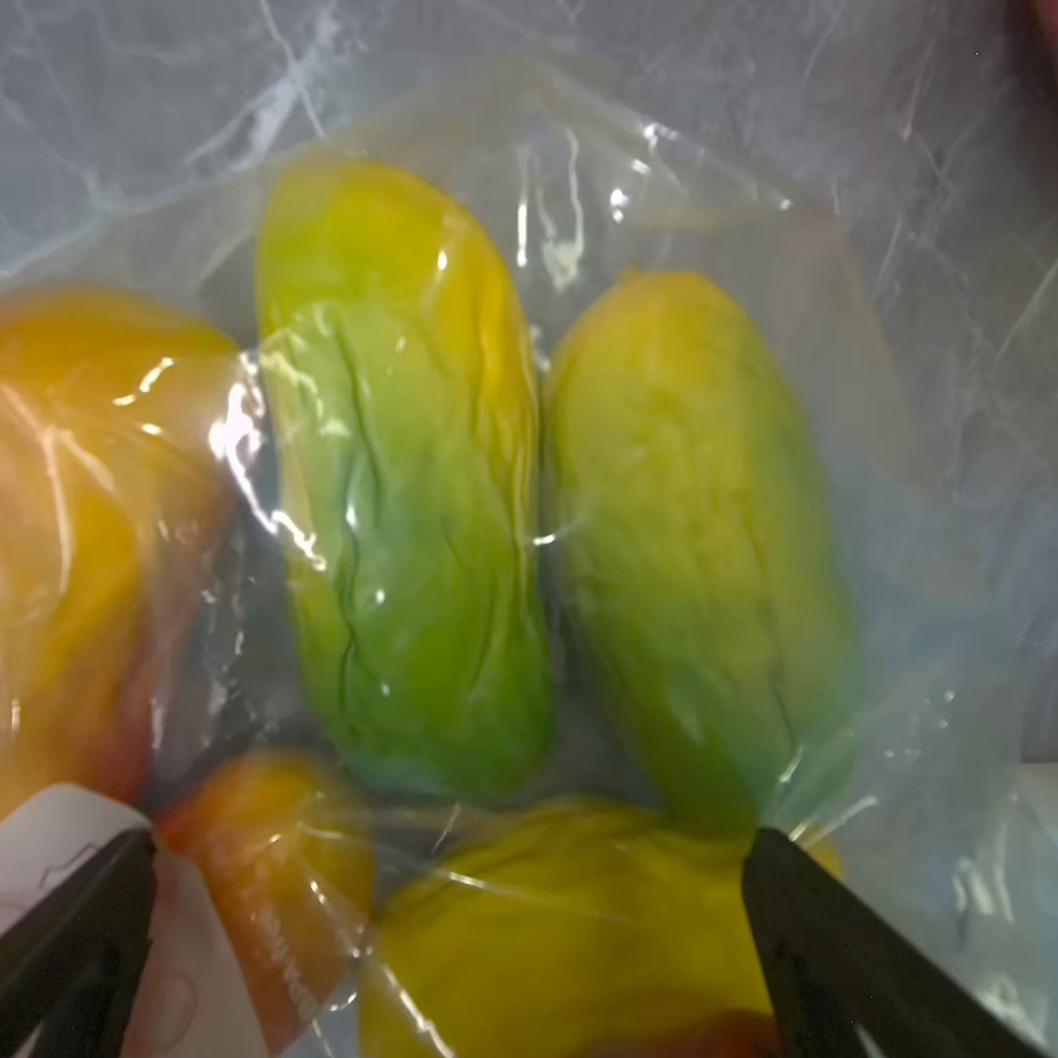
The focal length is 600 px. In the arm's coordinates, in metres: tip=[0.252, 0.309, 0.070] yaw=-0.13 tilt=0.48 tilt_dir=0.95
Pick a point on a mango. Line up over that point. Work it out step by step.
Mango: pixel (399, 375)
Going straight down, the gripper lands at: (399, 727)
Error right in the picture ≈ -0.006 m
Error up in the picture ≈ 0.074 m
Picture right, in the arm's axes = (cos(yaw), sin(yaw)) = (cos(-0.13), sin(-0.13)) = (0.992, -0.130)
Picture up, in the arm's axes = (-sin(yaw), cos(yaw)) = (0.130, 0.992)
Move = error right × picture right + error up × picture up = -0.006 × (0.992, -0.130) + 0.074 × (0.130, 0.992) = (0.004, 0.074) m
Target = tip + move = (0.252, 0.309) + (0.004, 0.074) = (0.256, 0.383) m
Length of the move = √(0.004² + 0.074²) = 0.074 m
Already lined up (within 0.02 m)? 0.074 ≥ 0.02, so no
